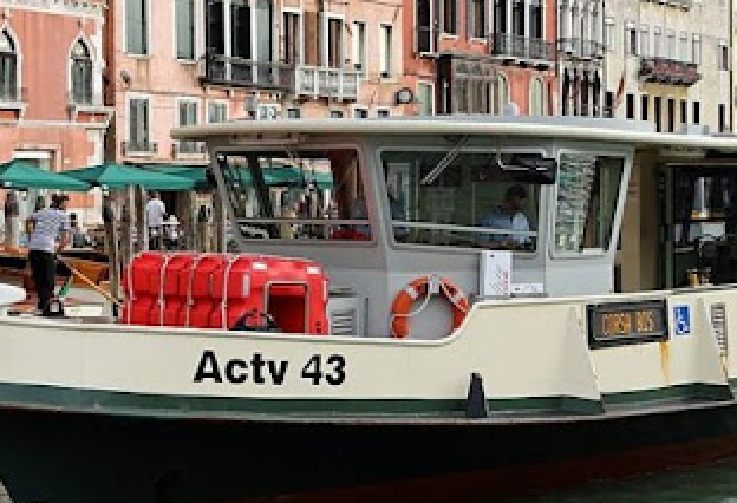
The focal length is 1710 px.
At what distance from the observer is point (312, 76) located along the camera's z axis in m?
34.7

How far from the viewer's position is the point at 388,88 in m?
37.8

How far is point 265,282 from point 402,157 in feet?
3.79

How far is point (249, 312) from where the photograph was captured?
862cm

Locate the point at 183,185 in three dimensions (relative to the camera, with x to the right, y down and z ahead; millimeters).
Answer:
(-2471, -883, 22919)

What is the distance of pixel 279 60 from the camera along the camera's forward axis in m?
34.1

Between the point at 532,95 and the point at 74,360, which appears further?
the point at 532,95

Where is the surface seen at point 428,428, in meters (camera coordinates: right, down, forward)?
(0.31, 0.91, 8.78)

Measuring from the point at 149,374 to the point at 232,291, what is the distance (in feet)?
3.14

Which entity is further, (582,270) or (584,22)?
(584,22)

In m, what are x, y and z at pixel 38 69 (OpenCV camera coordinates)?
(-5.39, -2.98, 28.18)

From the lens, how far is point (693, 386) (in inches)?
408

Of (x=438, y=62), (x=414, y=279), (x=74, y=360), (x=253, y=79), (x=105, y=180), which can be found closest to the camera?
(x=74, y=360)

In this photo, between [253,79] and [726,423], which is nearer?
[726,423]

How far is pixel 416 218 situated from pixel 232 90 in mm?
23603

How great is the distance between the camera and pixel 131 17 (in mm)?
30372

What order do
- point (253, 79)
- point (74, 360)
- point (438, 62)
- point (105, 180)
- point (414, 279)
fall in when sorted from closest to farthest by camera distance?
point (74, 360)
point (414, 279)
point (105, 180)
point (253, 79)
point (438, 62)

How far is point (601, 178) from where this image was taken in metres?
10.1

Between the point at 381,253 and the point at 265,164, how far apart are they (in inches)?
39.2

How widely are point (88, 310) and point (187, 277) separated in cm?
111

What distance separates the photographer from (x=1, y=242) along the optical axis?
26353 millimetres

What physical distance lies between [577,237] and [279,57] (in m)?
24.6

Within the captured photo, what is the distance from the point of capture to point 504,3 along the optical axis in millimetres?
42079
